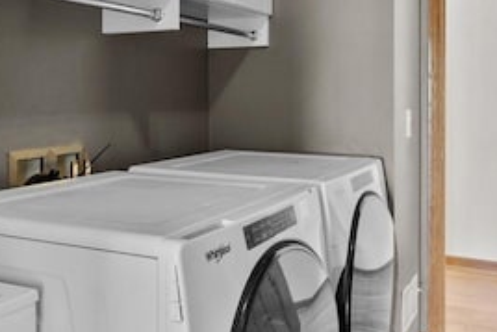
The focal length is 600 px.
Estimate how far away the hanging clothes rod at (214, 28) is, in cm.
259.6
